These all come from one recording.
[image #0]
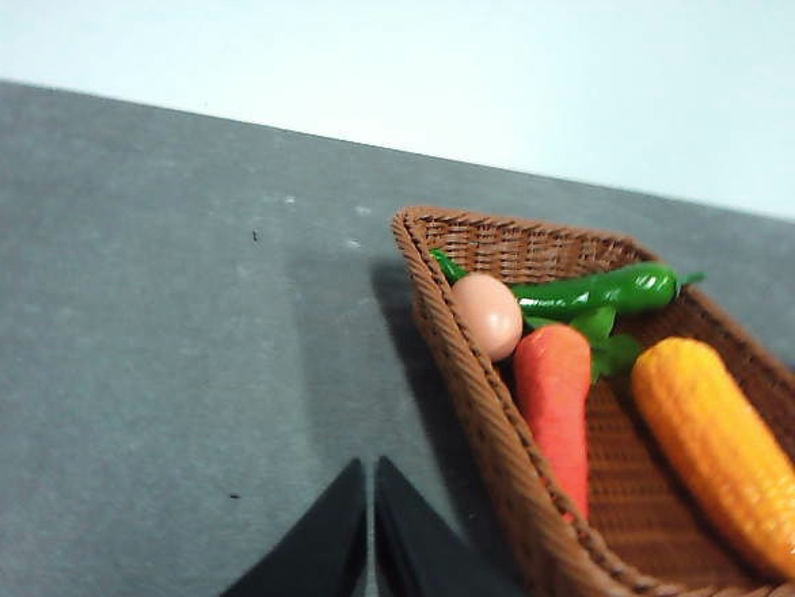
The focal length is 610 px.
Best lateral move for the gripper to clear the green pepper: left.
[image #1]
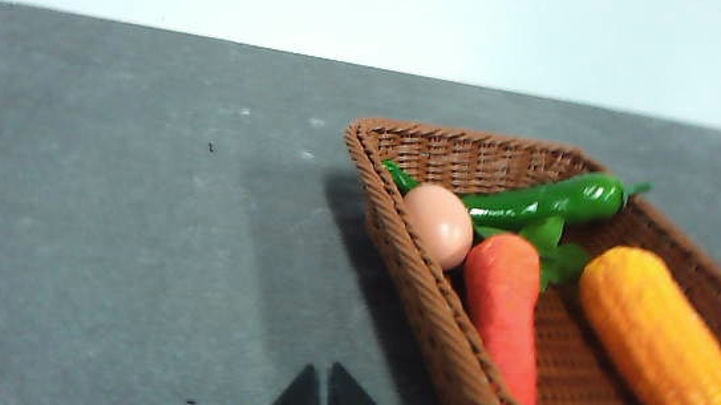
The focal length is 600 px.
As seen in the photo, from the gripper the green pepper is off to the right.
